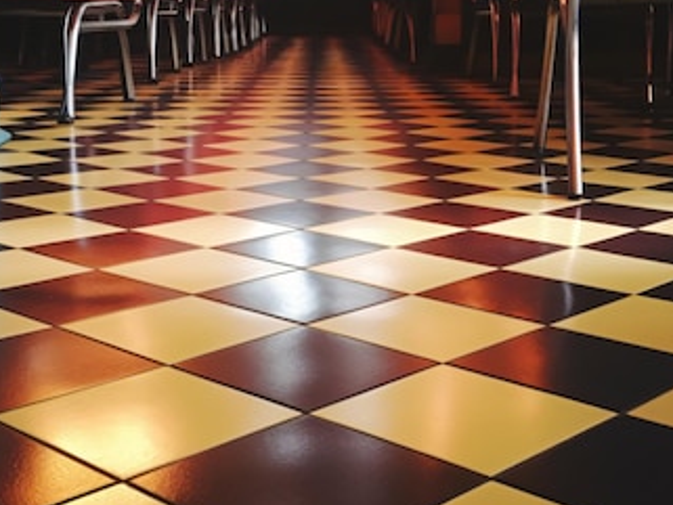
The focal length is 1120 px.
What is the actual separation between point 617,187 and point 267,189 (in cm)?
83

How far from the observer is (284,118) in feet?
13.7

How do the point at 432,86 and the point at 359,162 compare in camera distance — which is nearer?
the point at 359,162

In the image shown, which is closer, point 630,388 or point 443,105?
point 630,388

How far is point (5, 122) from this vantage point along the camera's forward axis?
12.9 feet

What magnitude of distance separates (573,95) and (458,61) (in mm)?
3871

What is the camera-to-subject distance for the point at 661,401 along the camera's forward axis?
1.23m

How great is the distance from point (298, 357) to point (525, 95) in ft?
12.6

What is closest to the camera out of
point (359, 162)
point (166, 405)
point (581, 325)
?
point (166, 405)

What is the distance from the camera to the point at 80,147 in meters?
3.30

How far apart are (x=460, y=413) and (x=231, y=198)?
4.51 feet

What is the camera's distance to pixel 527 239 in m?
2.06

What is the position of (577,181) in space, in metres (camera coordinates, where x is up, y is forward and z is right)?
(0.16, 2.50, 0.54)

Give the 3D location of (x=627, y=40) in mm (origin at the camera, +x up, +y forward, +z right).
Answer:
(1154, 6077, 1589)

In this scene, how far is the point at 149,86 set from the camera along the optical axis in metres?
5.53

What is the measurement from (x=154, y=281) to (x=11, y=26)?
639 cm

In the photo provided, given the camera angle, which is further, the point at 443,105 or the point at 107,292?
the point at 443,105

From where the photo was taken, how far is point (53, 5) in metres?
3.79

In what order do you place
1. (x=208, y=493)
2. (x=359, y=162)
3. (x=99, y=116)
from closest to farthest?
(x=208, y=493) → (x=359, y=162) → (x=99, y=116)

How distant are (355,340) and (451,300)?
0.81 feet

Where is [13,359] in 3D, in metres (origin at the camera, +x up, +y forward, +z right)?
(-0.13, 1.37, -0.39)

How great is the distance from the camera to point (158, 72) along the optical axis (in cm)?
662

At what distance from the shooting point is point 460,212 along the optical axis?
2.32 m
